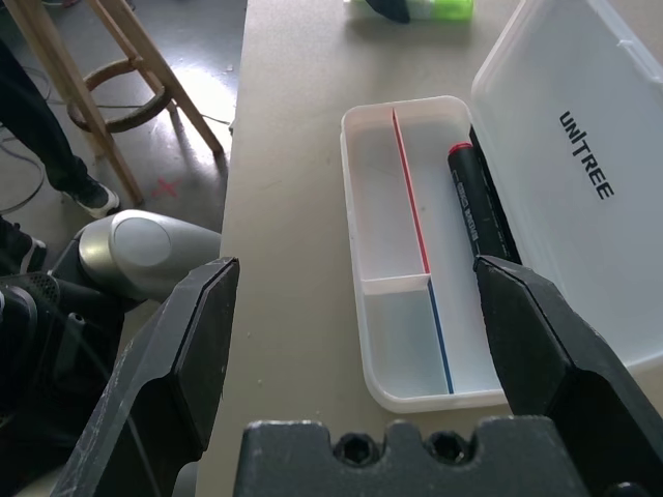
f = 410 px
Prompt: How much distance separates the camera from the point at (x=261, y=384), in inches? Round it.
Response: About 8in

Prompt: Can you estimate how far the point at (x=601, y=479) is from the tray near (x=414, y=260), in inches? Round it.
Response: About 6in

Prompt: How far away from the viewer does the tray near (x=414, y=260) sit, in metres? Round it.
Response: About 0.23m

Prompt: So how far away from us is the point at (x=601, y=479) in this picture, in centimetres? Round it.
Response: About 7cm

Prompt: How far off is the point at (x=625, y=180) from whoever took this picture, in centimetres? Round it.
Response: About 16cm

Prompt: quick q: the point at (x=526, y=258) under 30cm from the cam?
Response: Yes

